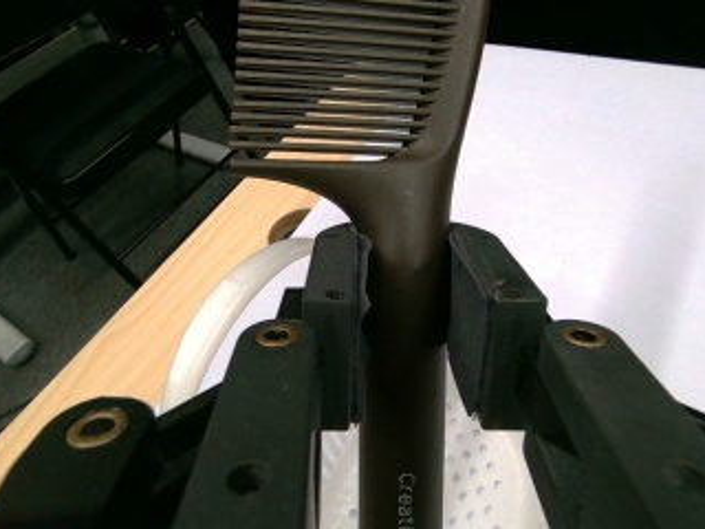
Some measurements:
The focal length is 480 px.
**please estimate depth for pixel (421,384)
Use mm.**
100 millimetres

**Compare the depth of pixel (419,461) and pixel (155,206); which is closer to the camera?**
Pixel (419,461)

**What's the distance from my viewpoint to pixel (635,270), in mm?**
263 millimetres

